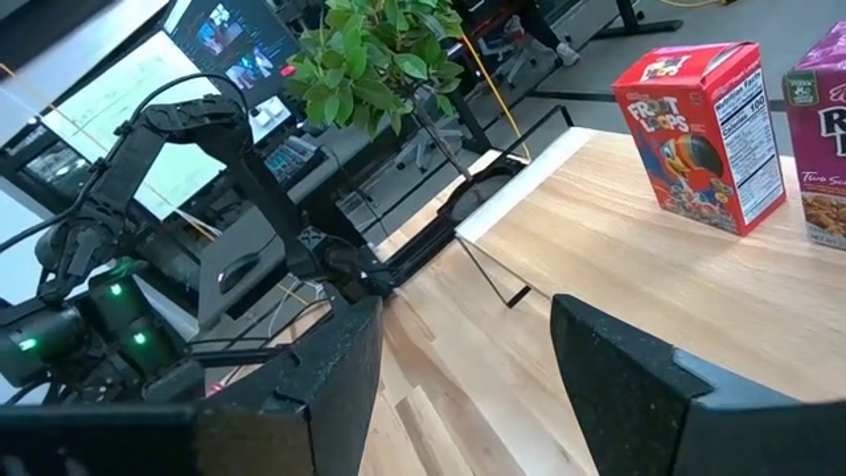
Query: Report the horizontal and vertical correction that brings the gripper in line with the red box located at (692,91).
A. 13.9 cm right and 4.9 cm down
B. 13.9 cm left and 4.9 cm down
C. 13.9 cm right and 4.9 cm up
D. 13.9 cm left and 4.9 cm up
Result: C. 13.9 cm right and 4.9 cm up
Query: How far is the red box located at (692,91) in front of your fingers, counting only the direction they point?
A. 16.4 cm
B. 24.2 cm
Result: A. 16.4 cm
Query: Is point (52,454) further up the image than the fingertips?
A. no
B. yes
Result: A. no
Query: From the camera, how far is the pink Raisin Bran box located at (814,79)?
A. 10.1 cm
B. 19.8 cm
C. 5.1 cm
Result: B. 19.8 cm
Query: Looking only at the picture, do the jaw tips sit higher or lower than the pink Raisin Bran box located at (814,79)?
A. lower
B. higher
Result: A. lower
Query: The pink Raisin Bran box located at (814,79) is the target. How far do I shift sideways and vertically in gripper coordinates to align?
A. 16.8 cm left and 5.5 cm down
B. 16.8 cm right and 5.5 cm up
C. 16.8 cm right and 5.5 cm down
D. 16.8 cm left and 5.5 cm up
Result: B. 16.8 cm right and 5.5 cm up
